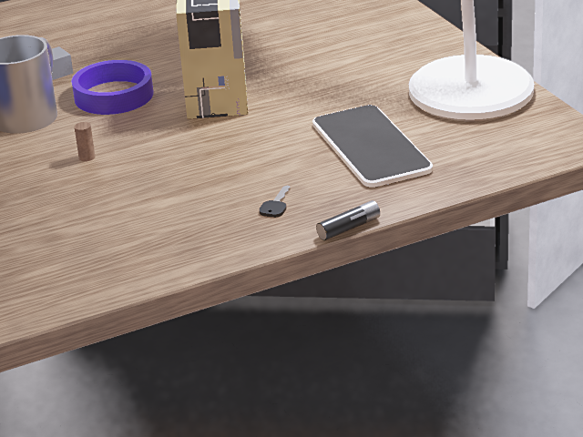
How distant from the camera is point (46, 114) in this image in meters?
1.72

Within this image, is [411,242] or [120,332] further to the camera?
[411,242]

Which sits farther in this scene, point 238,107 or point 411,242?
point 238,107

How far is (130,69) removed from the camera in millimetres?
1803

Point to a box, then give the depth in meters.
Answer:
(211,57), 1.685 meters

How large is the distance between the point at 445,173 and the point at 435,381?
103.6 cm

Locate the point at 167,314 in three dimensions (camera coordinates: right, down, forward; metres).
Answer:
(-0.116, 0.089, 1.440)

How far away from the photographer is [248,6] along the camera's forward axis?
197.8 centimetres

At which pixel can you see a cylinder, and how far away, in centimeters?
(85,141), 164.2 centimeters

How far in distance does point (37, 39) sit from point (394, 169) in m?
0.44

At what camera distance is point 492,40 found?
2.44 meters

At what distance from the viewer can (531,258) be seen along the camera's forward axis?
2.68 meters

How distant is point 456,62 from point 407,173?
0.24 metres

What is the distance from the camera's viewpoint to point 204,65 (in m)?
1.69

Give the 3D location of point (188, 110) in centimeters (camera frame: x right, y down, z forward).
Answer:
(-11.5, -12.0, 171.7)

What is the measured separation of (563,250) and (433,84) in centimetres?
110.2

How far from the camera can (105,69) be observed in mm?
1806

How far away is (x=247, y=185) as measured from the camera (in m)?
1.59
